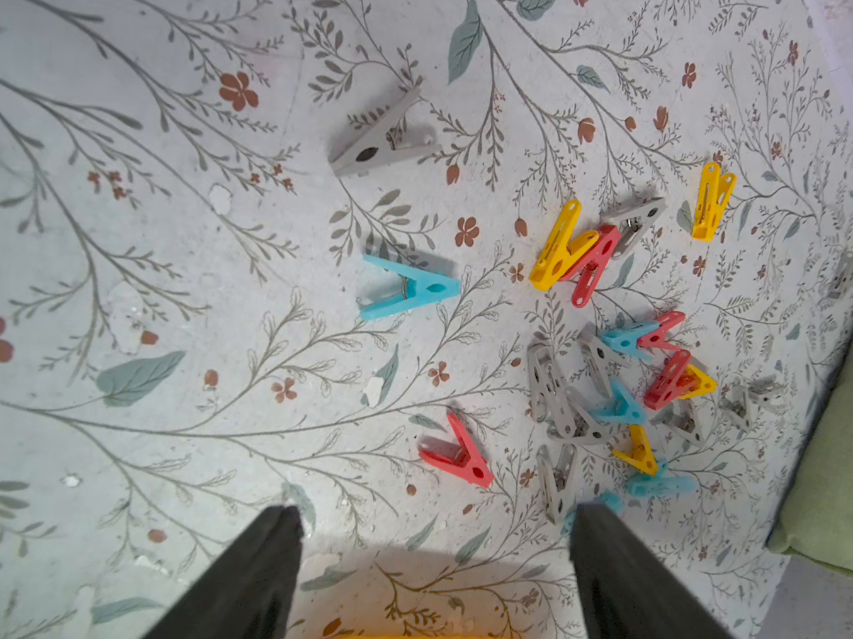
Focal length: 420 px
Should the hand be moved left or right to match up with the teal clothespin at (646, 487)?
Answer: right
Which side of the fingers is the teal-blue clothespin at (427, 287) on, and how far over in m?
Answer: 0.010 m left
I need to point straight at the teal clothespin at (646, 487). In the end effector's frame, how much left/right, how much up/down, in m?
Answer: 0.170 m right, 0.215 m down
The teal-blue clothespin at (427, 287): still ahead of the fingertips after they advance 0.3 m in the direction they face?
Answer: no
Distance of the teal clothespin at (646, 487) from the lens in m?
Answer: 0.358 m
